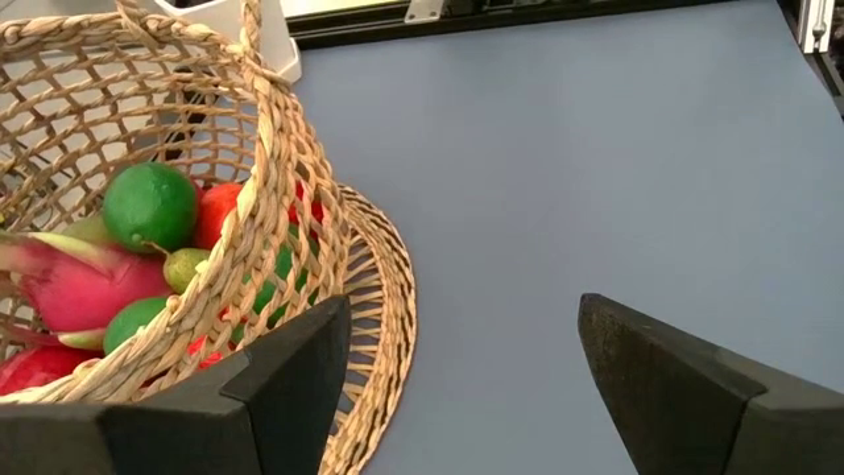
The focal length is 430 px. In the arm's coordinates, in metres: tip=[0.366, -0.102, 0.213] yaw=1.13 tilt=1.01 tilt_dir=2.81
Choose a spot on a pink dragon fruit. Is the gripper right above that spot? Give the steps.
Pink dragon fruit: pixel (86, 283)
Where the gripper would land: (500, 467)
Offset right in the image ≈ -0.276 m
Offset up in the image ≈ 0.107 m
Image right, in the arm's axes = (cos(yaw), sin(yaw)) = (cos(1.13), sin(1.13)) = (0.427, 0.904)
Image up, in the arm's axes = (-sin(yaw), cos(yaw)) = (-0.904, 0.427)
Move = offset right * image right + offset up * image up = -0.276 * (0.427, 0.904) + 0.107 * (-0.904, 0.427) = (-0.215, -0.204) m
Goal = tip + move = (0.366, -0.102) + (-0.215, -0.204) = (0.151, -0.306) m
Length of the move = sqrt((-0.215)^2 + (-0.204)^2) = 0.296 m
Lined up (within 0.02 m)? 0.296 >= 0.02, so no
